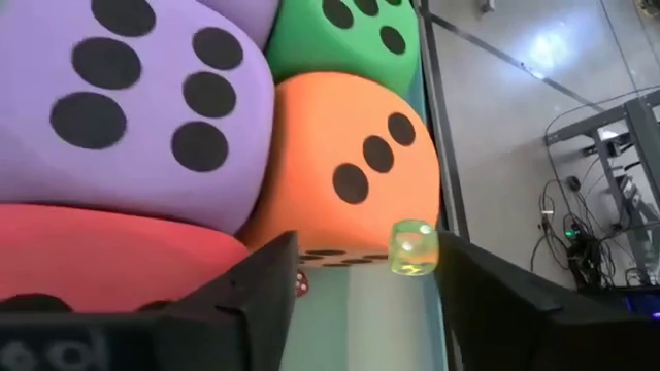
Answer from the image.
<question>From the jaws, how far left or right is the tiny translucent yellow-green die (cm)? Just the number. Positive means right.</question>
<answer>1.3</answer>
